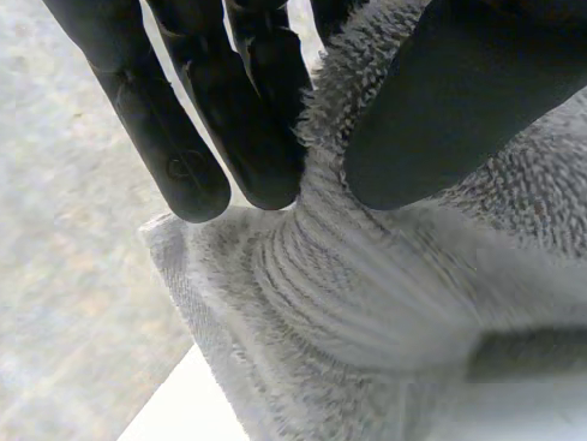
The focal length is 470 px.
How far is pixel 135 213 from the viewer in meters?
0.647

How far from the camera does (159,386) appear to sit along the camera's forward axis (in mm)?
672

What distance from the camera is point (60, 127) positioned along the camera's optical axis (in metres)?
0.604

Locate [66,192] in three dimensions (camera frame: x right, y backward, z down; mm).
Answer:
(-286, -611, -35)

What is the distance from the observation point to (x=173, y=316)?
0.675m

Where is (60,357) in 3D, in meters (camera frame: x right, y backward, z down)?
(-0.296, -0.619, 0.175)

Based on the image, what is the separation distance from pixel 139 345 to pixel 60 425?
0.438 feet

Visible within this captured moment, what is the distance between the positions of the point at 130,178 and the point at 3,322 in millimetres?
230

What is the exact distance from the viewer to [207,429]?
1.651ft

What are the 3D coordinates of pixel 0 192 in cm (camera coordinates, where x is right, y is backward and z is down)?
(-34.9, -58.1, -3.3)

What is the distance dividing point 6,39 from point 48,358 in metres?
0.393

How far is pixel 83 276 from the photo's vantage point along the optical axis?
62.5cm

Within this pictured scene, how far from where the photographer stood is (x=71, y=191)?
0.613m

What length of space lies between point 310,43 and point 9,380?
2.040 ft

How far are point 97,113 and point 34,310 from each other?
26.0 centimetres

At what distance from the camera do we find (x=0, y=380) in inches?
23.35

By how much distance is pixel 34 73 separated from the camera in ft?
1.934

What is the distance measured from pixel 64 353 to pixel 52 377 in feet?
0.105
